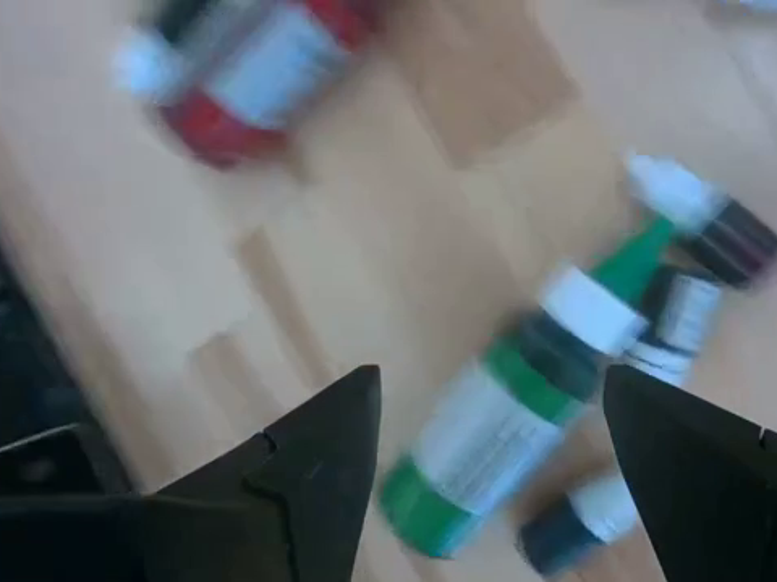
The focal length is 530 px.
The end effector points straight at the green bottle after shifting 11 mm to the right and 20 mm down.
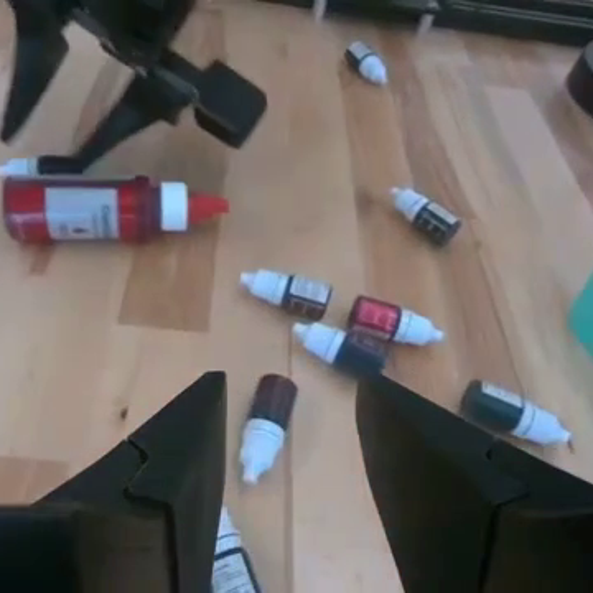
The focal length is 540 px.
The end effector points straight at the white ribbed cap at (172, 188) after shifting 50 mm to the left and 9 mm up.
